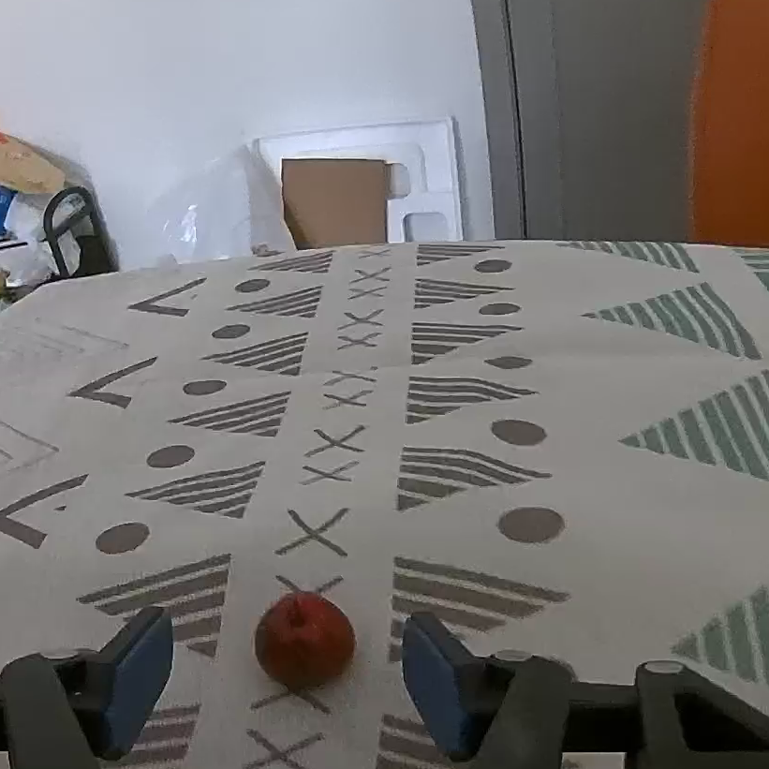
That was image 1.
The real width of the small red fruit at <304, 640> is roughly 25mm.
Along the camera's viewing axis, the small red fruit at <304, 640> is 168mm out.
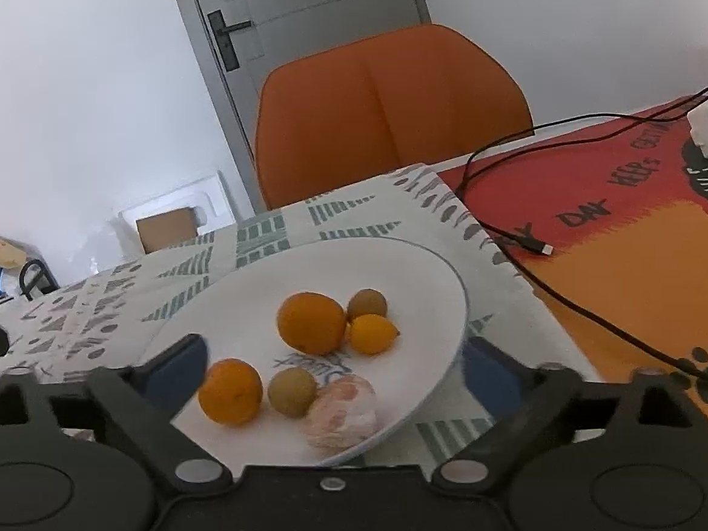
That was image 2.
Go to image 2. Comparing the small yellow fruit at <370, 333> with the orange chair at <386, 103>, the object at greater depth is the orange chair.
